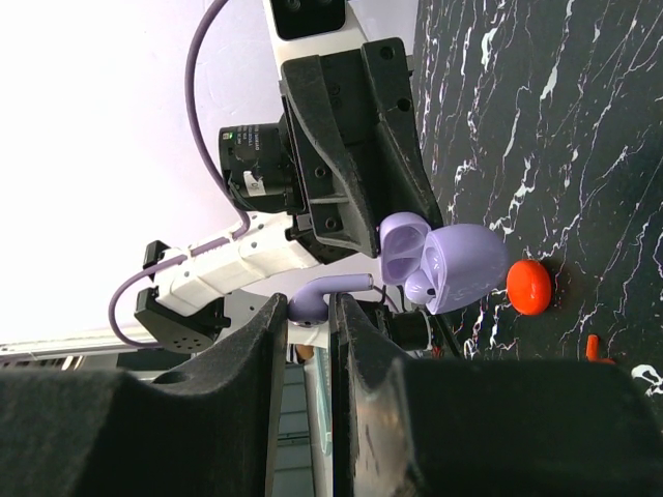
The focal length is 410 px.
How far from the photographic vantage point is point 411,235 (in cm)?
16.5

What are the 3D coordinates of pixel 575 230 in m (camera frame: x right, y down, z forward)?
(0.190, -0.017, 0.315)

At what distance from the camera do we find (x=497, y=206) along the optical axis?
0.430m

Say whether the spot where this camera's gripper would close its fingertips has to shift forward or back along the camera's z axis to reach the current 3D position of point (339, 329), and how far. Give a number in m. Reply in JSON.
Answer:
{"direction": "back", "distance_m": 0.046}

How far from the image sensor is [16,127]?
0.683 m

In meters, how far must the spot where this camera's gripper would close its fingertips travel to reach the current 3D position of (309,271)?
0.773

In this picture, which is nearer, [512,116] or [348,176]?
[348,176]

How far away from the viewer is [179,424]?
1.55 inches

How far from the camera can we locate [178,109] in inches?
27.34

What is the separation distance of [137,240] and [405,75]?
761 millimetres

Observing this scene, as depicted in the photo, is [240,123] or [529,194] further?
[240,123]

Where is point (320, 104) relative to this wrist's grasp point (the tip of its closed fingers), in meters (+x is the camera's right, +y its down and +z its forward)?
(0.002, -0.093, 0.061)

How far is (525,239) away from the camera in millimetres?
382

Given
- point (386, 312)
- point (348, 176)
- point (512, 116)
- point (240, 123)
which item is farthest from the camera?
point (240, 123)

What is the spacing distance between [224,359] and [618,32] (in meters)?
0.323

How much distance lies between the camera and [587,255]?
30.3 cm

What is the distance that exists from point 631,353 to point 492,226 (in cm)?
20.1

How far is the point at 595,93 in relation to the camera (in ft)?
0.942

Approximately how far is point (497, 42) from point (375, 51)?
0.264 meters

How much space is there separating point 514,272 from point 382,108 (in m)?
0.232

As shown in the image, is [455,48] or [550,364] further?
[455,48]

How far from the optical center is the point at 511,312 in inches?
16.40

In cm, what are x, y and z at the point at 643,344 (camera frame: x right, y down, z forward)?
(20.0, 5.9, 25.9)

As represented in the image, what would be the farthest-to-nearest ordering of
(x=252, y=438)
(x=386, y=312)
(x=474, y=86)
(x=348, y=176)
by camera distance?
(x=386, y=312) > (x=474, y=86) > (x=348, y=176) > (x=252, y=438)

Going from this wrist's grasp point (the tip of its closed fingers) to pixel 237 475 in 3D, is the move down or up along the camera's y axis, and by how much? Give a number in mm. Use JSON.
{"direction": "down", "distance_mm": 18}

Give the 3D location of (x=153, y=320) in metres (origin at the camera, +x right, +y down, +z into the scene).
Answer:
(-0.198, 0.076, 0.451)

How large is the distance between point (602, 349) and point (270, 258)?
0.289 m
